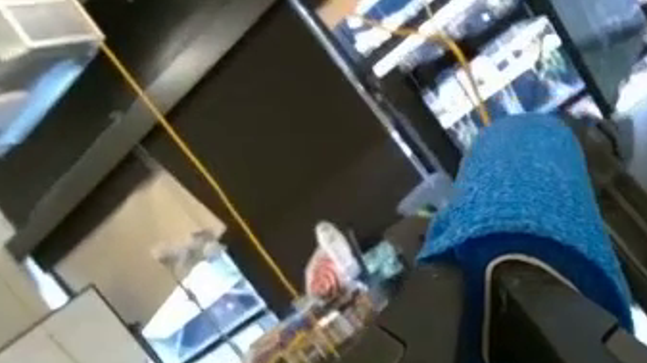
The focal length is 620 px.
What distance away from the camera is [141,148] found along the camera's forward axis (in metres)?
4.322

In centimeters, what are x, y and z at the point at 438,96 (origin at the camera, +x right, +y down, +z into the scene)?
(21.7, -15.8, 114.5)

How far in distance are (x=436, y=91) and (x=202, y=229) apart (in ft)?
10.979

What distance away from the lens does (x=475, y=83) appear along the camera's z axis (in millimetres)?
1173

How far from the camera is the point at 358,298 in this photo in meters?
2.581

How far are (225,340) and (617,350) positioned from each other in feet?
15.024

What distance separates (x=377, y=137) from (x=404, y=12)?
27.64 inches

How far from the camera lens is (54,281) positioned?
16.247 feet

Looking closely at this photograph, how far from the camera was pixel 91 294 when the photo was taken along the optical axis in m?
4.788

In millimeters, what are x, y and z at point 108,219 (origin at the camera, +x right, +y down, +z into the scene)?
(-1488, 268, 4604)

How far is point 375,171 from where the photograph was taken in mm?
3545

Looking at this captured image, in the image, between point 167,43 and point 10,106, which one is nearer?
point 10,106

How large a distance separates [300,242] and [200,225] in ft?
2.746

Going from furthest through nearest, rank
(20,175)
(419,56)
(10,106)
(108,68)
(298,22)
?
(20,175), (108,68), (298,22), (10,106), (419,56)

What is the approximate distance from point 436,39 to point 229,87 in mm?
2755

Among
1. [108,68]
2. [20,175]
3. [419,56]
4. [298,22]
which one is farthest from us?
[20,175]

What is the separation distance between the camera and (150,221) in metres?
4.463

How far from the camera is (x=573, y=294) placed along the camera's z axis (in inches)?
3.15

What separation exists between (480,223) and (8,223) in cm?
536.5

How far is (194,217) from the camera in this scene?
4305 mm

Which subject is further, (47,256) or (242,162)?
(47,256)

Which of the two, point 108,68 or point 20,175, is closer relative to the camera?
point 108,68

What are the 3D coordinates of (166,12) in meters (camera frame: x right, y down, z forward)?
(-0.921, -1.007, 3.831)
